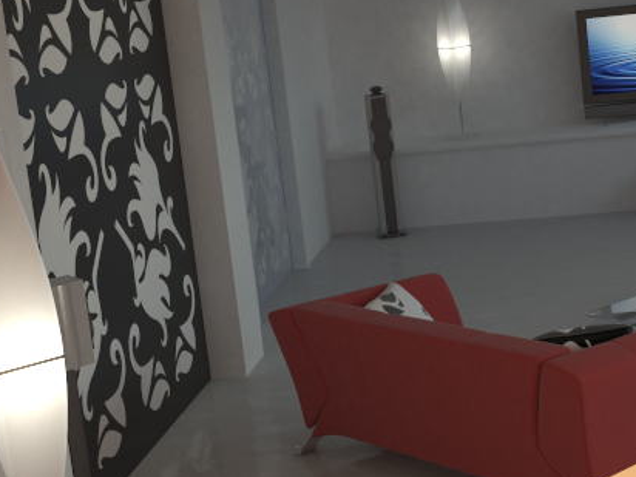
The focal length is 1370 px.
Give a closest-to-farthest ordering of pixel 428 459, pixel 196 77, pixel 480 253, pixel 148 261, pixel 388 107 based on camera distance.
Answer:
pixel 428 459
pixel 148 261
pixel 196 77
pixel 480 253
pixel 388 107

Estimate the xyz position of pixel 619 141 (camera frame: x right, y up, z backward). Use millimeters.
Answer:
(2339, 752, -10497)

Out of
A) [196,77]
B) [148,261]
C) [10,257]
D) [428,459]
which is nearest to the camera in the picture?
[10,257]

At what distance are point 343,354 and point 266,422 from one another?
1.20 meters

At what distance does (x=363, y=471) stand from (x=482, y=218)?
5.15 m

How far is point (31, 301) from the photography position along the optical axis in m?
4.27

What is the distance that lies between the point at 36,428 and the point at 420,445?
1.77 metres

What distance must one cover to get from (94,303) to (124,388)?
491 mm

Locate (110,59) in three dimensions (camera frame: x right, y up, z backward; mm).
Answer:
(-963, 833, -6370)

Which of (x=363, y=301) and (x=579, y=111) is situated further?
(x=579, y=111)

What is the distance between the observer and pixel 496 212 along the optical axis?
1080cm

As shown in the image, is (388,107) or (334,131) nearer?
(388,107)

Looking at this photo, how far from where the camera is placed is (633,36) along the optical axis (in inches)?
419

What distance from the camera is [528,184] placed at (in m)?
10.7

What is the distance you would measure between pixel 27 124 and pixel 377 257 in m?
4.93

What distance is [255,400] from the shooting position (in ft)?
23.3

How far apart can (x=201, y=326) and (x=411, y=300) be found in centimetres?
172

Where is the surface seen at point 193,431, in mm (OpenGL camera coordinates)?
(-601, -935, -6749)

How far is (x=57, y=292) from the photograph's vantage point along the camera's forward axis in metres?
5.11

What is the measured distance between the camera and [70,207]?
19.0 ft

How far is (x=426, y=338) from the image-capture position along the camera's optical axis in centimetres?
521

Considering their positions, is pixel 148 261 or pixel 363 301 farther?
pixel 148 261

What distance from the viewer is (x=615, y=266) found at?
8.93 metres
